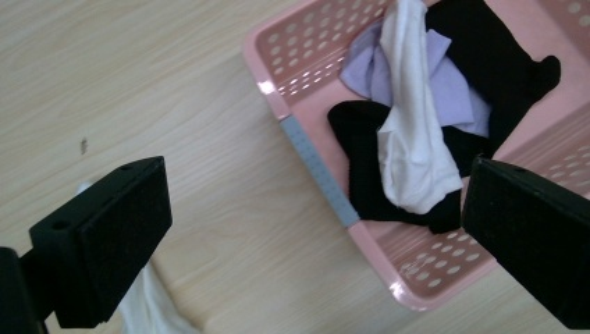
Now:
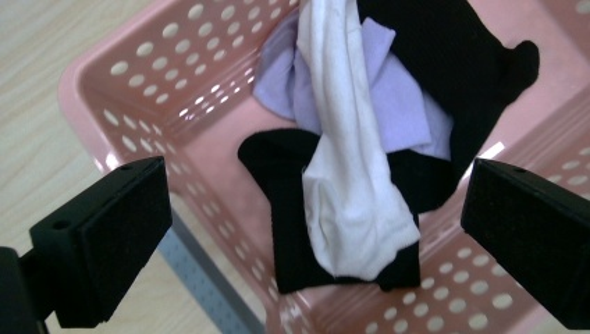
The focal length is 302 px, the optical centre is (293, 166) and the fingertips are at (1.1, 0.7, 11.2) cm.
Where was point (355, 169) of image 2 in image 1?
[420, 125]
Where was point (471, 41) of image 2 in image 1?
[507, 52]
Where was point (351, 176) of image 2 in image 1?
[417, 130]
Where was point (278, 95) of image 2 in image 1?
[360, 78]
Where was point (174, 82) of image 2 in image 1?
[291, 59]
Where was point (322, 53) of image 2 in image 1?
[402, 45]
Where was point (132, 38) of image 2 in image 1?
[289, 18]
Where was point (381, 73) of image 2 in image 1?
[438, 69]
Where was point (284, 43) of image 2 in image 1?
[368, 42]
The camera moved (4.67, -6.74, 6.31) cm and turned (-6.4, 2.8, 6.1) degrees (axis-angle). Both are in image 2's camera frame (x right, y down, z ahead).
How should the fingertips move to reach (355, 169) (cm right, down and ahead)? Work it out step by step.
Same point in image 1: (420, 125)
Lens distortion: small
Corrected for the turn = (420, 125) rotated by (6.4, -2.8, -6.1) degrees = (399, 78)
Parallax in y = 78 - 169 = -91 px
Pixels from centre = 78 - 166 = -88 px
Depth = (focal length * move down - pixels from centre * move ahead) / parallax = (302 * (-6.74) - (-88) * 6.31) / (-91) = (-2035.48 - (-555.28)) / (-91) = -1480.2 / (-91) = 16.3 cm
Right of the camera = (x - centre x) * depth / focal length = (355 - 293) * 16.3 / 302 = 3.3 cm
Down from the camera = (y - centre y) * depth / focal length = (169 - 166) * 16.3 / 302 = 0.2 cm
Offset = (right, down, depth) - fingertips = (3.3, 0.2, 16.3) - (1.1, 0.7, 11.2) = (2.2, -0.5, 5.1) cm
Between the fingers? no
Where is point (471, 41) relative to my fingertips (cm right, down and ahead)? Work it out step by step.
Same point in image 1: (507, 52)
Lens distortion: small
Corrected for the turn = (507, 52) rotated by (6.4, -2.8, -6.1) degrees = (481, -6)
Parallax in y = -6 - 41 = -47 px
Pixels from centre = -6 - 166 = -172 px
Depth = (focal length * move down - pixels from centre * move ahead) / parallax = (302 * (-6.74) - (-172) * 6.31) / (-47) = (-2035.48 - (-1085.32)) / (-47) = -950.16 / (-47) = 20.2 cm
Right of the camera: about 12.0 cm
Down from the camera: about -8.5 cm
Offset = (right, down, depth) - fingertips = (12.0, -8.5, 20.2) - (1.1, 0.7, 11.2) = (10.9, -9.2, 9.0) cm
Between the fingers? no
